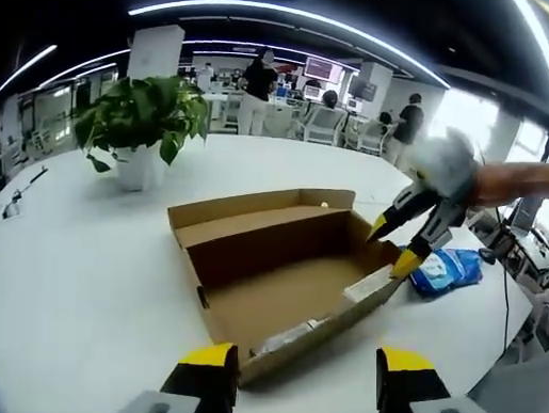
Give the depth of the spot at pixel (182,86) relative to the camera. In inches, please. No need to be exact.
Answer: approximately 19 inches
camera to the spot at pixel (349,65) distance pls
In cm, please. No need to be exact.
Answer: approximately 505 centimeters
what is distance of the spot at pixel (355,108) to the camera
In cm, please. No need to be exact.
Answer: approximately 335 centimeters
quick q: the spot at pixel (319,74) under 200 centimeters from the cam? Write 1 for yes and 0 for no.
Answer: 0
